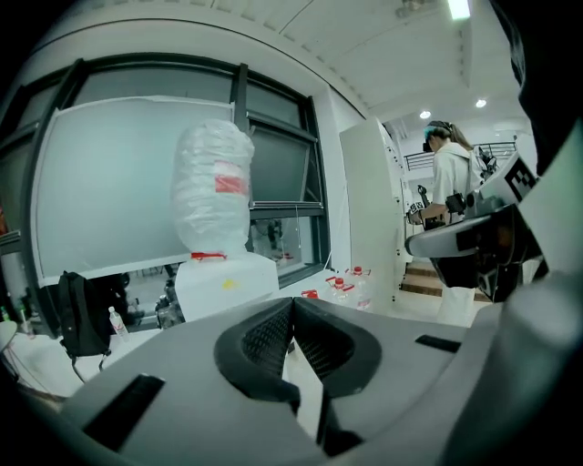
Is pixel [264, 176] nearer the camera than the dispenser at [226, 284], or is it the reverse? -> the dispenser at [226, 284]
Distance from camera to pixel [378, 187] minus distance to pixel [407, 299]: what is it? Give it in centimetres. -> -18.6 centimetres
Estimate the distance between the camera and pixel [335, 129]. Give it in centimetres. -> 130.9 centimetres
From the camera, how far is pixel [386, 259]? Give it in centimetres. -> 108.0 centimetres
